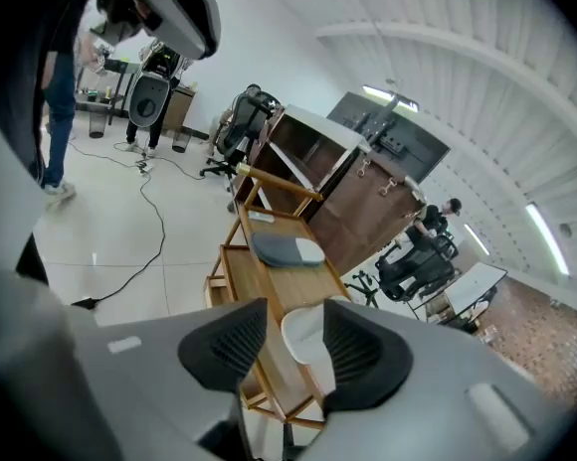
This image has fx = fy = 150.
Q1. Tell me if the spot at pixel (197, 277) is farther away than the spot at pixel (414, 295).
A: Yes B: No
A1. B

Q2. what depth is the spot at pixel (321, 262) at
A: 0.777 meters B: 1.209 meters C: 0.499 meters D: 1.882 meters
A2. C

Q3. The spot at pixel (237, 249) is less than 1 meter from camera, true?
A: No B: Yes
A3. B

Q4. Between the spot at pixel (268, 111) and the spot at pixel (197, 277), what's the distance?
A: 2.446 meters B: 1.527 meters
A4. B

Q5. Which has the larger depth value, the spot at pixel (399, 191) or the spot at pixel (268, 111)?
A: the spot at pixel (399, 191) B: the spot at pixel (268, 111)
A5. B

